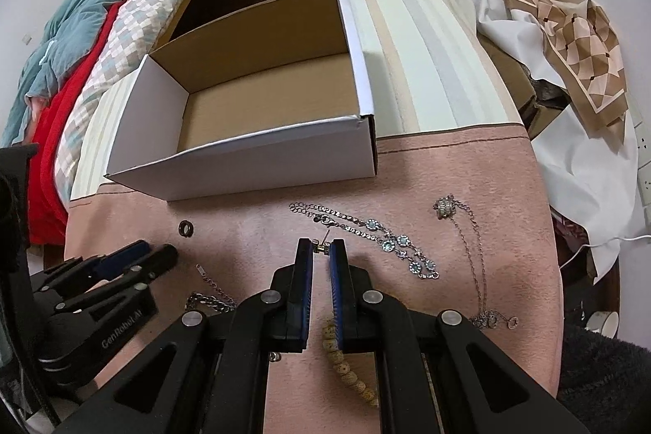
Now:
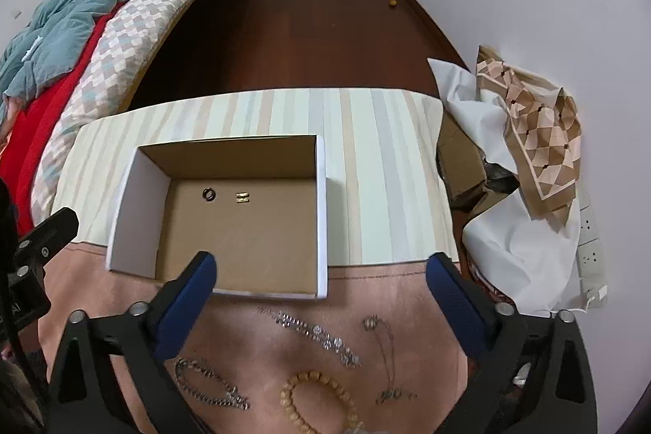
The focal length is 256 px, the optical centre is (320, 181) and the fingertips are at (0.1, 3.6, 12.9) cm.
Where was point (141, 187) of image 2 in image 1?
[150, 91]
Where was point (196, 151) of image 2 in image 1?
[210, 41]
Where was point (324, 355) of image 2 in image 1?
[386, 264]
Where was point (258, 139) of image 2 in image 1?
[273, 3]
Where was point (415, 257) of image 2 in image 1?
[483, 119]
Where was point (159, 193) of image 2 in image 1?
[175, 106]
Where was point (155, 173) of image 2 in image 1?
[169, 82]
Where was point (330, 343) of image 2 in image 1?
[393, 243]
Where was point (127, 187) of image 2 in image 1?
[134, 90]
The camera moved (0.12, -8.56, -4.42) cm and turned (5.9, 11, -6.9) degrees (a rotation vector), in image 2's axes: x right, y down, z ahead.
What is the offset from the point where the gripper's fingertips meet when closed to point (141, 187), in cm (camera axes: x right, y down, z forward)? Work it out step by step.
Same point in image 1: (150, 91)
Lens distortion: too large to triangulate
Estimated depth ≈ 20.3 cm
Right of the camera ≈ -17.3 cm
Down from the camera ≈ 0.5 cm
From the fingertips = (right, down, depth) - fingertips = (-17.3, 0.5, 20.3) - (0.1, 3.6, 12.9) = (-17.4, -3.1, 7.4) cm
Between the fingers? no
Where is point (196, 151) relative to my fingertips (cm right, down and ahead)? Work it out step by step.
Same point in image 1: (210, 41)
Lens distortion: too large to triangulate
Estimated depth ≈ 21.0 cm
Right of the camera ≈ -11.1 cm
Down from the camera ≈ -2.7 cm
From the fingertips = (right, down, depth) - fingertips = (-11.1, -2.7, 21.0) - (0.1, 3.6, 12.9) = (-11.2, -6.3, 8.1) cm
Between the fingers? no
